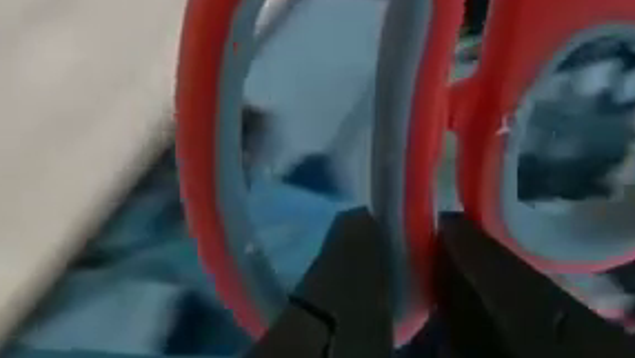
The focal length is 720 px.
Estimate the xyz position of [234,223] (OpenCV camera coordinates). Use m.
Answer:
(-0.011, 0.006, 0.096)

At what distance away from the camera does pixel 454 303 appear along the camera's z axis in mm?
85

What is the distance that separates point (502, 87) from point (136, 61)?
11.98 inches

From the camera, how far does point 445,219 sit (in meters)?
0.101

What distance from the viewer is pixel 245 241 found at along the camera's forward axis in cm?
9.7

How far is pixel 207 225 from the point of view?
9.7 centimetres

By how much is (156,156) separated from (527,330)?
355 mm

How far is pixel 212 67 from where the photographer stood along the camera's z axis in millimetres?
86

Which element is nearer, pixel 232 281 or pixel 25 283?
pixel 232 281

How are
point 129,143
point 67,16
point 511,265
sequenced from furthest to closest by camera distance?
point 129,143 > point 67,16 > point 511,265

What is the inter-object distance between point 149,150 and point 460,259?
330 mm

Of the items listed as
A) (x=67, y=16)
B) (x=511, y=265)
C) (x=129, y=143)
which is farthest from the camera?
(x=129, y=143)

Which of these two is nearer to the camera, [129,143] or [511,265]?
[511,265]

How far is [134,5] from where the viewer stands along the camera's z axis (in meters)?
0.353

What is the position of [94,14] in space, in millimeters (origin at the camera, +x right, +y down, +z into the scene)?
(-103, -77, 332)

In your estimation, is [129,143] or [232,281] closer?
[232,281]

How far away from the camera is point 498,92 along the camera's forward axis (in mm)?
91

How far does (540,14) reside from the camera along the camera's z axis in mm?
83

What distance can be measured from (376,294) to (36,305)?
0.319m

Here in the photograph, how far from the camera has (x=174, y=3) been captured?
1.236 feet

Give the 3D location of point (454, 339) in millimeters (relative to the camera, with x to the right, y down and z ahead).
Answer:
(16, 19, 87)

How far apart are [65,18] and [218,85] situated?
10.20 inches

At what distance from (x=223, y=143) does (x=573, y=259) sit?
0.054 m
